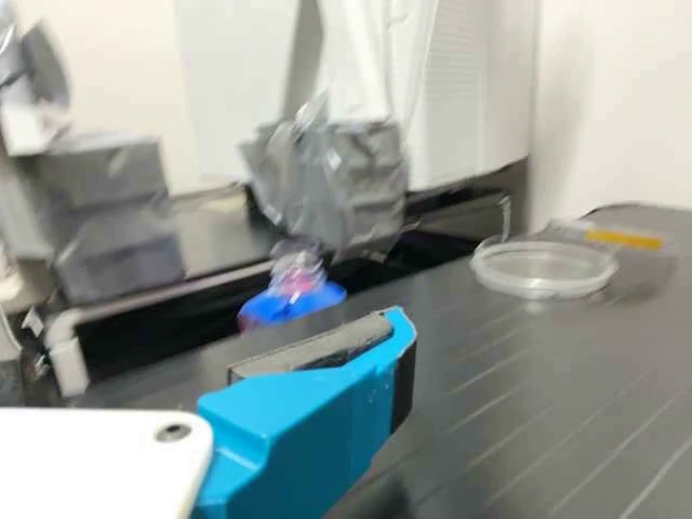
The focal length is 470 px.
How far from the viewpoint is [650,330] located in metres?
0.263

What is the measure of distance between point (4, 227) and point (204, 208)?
1.295ft

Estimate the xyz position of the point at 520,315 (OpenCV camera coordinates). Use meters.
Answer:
(0.106, 0.034, 0.290)

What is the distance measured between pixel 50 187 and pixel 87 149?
35 millimetres

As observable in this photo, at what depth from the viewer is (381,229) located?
47.9 cm

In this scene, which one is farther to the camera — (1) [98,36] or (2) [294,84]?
(1) [98,36]

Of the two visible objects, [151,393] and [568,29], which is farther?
[568,29]

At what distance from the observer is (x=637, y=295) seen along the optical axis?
0.309 meters

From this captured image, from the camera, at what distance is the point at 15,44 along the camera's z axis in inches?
11.51

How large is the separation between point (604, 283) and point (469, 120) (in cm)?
27.8

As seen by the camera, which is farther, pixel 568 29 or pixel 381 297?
pixel 568 29

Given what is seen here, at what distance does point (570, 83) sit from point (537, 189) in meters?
0.159

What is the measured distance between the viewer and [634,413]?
0.635 feet

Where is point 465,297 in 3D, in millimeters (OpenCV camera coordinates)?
(81, 26, 320)

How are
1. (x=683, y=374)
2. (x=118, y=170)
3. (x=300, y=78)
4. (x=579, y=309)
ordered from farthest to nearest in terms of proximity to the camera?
(x=300, y=78)
(x=118, y=170)
(x=579, y=309)
(x=683, y=374)

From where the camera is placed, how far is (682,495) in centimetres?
15.3

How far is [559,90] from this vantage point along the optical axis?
69.2 cm

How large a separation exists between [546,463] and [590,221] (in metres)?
0.395

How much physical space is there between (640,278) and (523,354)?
0.506ft

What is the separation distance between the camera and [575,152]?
2.300ft

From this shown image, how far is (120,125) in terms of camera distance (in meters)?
1.011

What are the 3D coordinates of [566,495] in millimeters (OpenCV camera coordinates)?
(71, 77, 155)

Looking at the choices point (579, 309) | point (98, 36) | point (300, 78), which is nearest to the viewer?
point (579, 309)
